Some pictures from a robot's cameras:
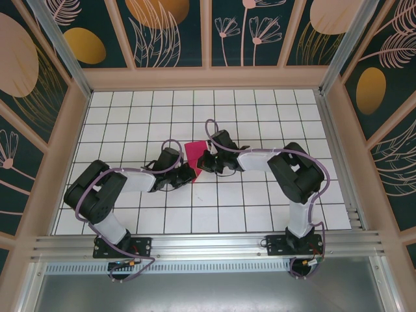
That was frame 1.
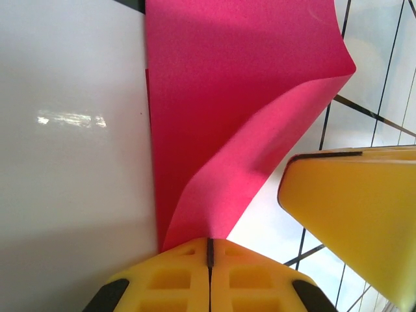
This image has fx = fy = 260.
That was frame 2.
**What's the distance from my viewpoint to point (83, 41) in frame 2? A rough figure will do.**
6 cm

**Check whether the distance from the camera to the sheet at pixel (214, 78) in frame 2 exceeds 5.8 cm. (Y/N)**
Y

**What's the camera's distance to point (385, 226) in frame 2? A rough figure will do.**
6 cm

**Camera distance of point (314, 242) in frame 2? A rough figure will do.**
17 cm

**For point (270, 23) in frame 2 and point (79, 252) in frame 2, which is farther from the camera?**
Point (270, 23) in frame 2

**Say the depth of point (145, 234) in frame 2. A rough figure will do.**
8 cm

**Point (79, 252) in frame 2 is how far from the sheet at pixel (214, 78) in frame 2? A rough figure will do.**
6 cm

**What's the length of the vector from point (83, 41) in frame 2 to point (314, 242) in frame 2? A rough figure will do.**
17 cm

